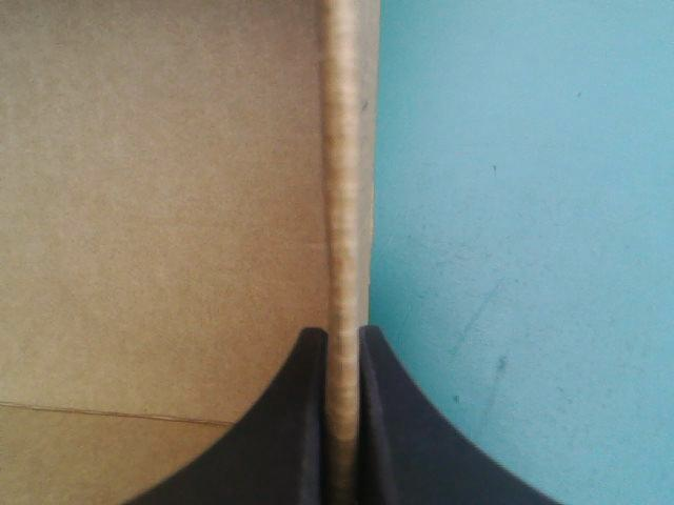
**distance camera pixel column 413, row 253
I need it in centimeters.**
38.7 centimetres

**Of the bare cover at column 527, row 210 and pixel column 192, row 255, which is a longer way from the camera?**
The bare cover at column 527, row 210

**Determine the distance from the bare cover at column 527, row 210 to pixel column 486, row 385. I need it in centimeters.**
12.8 centimetres

